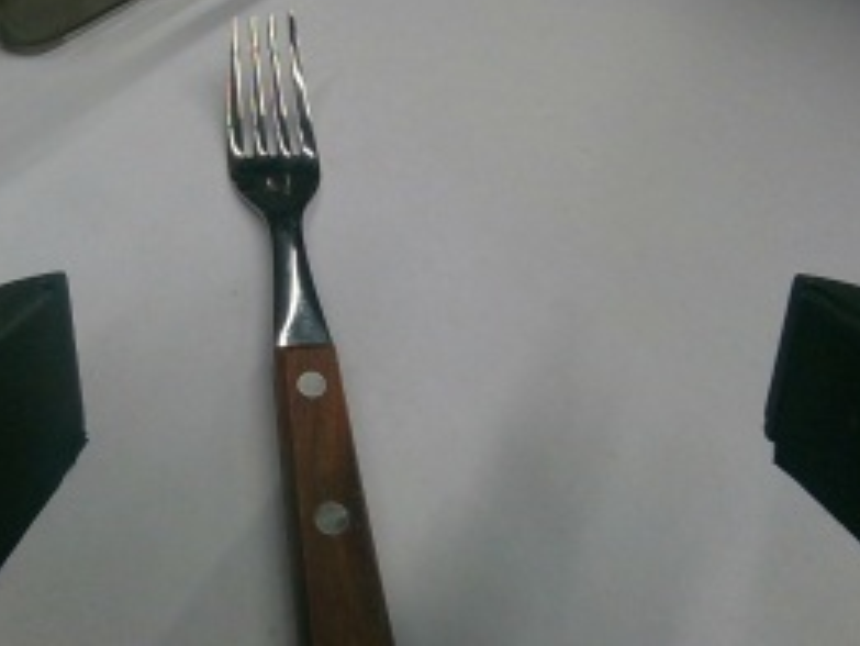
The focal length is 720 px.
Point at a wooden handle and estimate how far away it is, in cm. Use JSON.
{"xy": [344, 614], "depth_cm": 11.5}
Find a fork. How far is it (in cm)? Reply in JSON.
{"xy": [275, 163], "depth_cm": 19.1}
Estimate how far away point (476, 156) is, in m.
0.207
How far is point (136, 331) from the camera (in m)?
0.156
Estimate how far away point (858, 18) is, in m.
0.291
